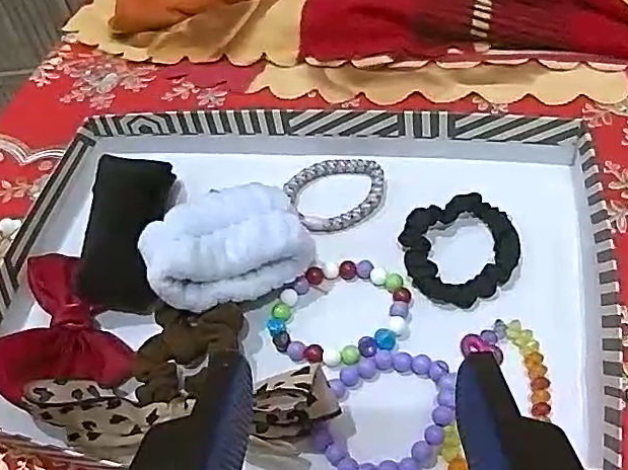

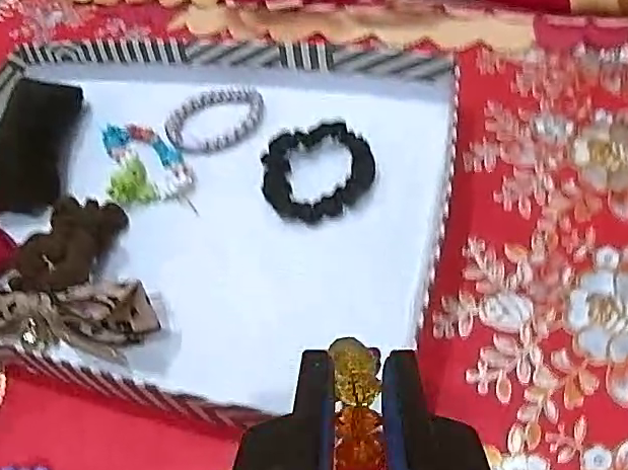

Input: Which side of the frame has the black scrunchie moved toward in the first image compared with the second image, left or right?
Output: right
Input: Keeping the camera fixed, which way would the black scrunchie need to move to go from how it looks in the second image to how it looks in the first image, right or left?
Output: right
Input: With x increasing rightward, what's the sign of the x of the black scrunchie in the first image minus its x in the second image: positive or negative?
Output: positive
